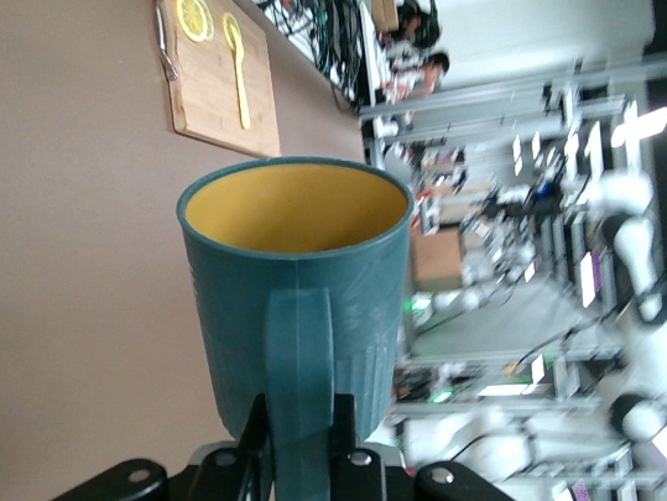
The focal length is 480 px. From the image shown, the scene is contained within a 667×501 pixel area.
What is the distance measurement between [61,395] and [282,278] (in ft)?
1.107

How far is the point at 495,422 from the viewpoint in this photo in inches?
45.09

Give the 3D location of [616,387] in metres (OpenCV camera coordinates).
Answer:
(0.638, 0.309, 1.076)

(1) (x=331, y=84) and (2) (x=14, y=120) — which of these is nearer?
(2) (x=14, y=120)

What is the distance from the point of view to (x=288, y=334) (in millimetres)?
126

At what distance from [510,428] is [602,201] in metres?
0.554

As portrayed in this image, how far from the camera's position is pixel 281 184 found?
0.673 ft

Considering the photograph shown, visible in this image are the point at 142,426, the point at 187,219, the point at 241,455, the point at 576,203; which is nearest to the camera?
the point at 241,455

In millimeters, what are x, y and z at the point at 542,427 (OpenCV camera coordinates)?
(480, 406, 1102)

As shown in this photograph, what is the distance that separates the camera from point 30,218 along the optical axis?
368 millimetres

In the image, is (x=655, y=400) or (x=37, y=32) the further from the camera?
(x=655, y=400)

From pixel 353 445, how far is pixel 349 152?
1.534 metres

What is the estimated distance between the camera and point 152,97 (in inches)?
21.38

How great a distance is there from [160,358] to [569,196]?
0.894m

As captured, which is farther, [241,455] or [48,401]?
[48,401]

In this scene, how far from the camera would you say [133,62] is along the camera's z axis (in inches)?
20.21

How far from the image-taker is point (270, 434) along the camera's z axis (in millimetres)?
136

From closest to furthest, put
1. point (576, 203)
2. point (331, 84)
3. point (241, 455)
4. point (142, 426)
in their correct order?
1. point (241, 455)
2. point (142, 426)
3. point (576, 203)
4. point (331, 84)

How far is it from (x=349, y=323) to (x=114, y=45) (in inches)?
18.55

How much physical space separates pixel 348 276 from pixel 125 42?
484mm

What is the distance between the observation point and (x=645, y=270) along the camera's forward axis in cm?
95.1

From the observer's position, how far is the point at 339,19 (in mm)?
1422

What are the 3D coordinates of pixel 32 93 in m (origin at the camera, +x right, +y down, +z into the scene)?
(-0.243, -0.127, 0.382)
